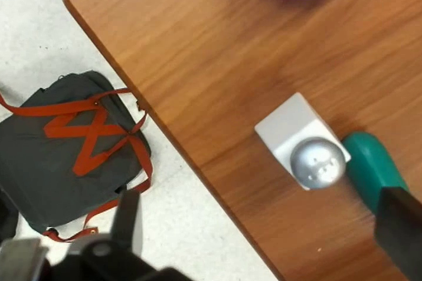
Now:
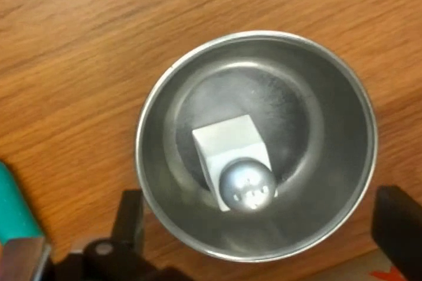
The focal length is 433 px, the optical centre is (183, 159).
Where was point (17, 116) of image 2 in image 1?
[378, 85]
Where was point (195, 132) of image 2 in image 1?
out of view
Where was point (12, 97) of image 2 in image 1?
[374, 68]
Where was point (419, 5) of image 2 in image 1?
out of view
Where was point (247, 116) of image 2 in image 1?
out of view
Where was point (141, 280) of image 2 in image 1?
on the gripper
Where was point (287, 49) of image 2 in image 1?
out of view
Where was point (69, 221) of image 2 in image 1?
out of view
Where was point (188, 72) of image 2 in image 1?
out of view
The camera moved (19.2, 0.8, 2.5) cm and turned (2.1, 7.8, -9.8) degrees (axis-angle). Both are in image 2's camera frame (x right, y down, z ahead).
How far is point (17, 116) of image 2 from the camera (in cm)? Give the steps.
In image 1: (378, 85)
Lens distortion: small
Corrected for the turn = (378, 85) rotated by (-2.1, -7.8, 9.8) degrees = (318, 132)
Parallax in x = 318 - 17 = 301 px
Pixels from centre = 318 - 183 = 135 px
Depth = (focal length * move right - pixels from centre * move ahead) / parallax = (433 * 19.2 - 135 * 2.5) / 301 = (8313.6 - 337.5) / 301 = 7976.1 / 301 = 26.5 cm
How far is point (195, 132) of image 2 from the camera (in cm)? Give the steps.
In image 1: out of view, so can't triangulate
Depth by eye: about 24.9 cm
